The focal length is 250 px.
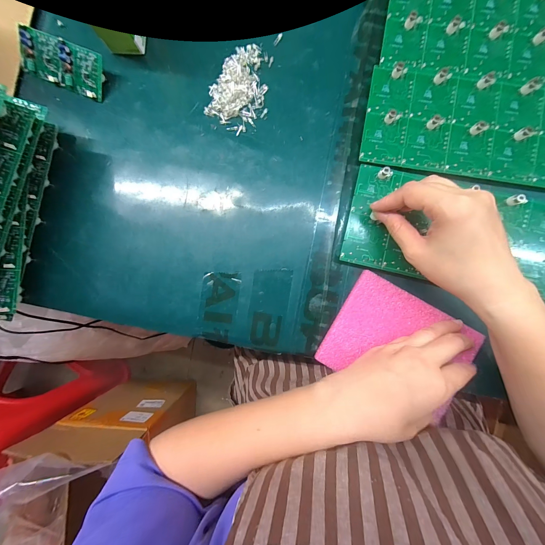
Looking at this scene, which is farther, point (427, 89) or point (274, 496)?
point (427, 89)

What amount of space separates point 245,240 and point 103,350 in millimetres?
570

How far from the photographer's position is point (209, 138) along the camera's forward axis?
28.6 cm

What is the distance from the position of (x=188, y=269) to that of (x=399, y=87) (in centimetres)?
30.7

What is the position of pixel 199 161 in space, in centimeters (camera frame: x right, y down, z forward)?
(-8.4, -12.7, 28.6)

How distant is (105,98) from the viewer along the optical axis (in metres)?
0.290

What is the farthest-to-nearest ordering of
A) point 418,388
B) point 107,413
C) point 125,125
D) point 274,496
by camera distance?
point 107,413
point 125,125
point 418,388
point 274,496

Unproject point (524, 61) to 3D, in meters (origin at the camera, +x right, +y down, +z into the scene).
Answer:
(0.270, -0.227, 0.266)

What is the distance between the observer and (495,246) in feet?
0.614

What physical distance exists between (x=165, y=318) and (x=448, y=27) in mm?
442

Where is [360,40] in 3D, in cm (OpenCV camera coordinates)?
(10.0, -26.4, 28.3)

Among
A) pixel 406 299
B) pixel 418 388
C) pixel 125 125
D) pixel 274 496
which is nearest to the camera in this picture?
pixel 274 496

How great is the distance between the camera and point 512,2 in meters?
0.265

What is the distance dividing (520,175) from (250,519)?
15.72 inches

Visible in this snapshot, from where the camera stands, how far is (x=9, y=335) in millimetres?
418

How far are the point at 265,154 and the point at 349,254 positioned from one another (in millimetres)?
148

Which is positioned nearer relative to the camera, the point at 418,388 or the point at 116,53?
the point at 418,388

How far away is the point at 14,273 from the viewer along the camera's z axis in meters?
0.261

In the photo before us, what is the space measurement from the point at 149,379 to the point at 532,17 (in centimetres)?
128.3

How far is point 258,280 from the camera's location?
278 mm

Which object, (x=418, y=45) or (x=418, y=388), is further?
(x=418, y=45)

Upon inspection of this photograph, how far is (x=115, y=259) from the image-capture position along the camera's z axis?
0.282 metres

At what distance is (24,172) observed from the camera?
252 mm
